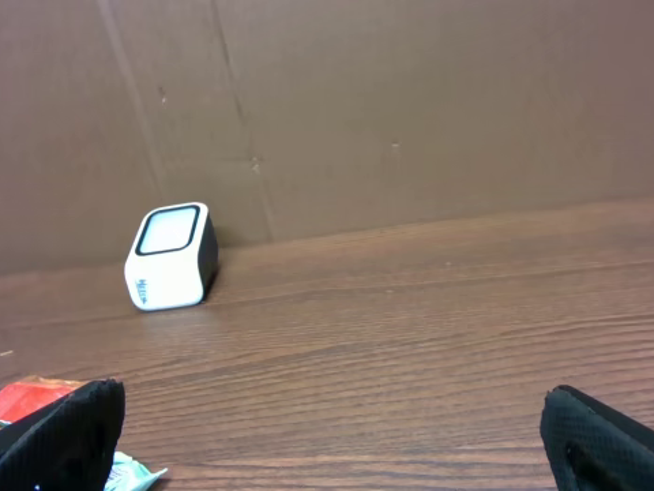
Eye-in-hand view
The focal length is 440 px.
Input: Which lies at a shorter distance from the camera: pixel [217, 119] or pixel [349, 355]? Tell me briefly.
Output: Between pixel [217, 119] and pixel [349, 355], the one that comes first in depth is pixel [349, 355].
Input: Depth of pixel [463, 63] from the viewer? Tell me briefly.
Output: In this image, the depth of pixel [463, 63] is roughly 53.8 cm.
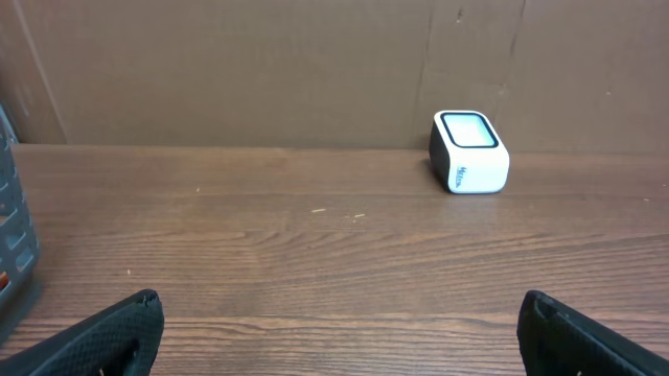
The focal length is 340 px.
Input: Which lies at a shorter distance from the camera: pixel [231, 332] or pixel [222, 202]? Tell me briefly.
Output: Between pixel [231, 332] and pixel [222, 202], the one that comes first in depth is pixel [231, 332].
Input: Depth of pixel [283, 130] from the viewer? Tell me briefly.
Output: In this image, the depth of pixel [283, 130] is roughly 61.4 cm.
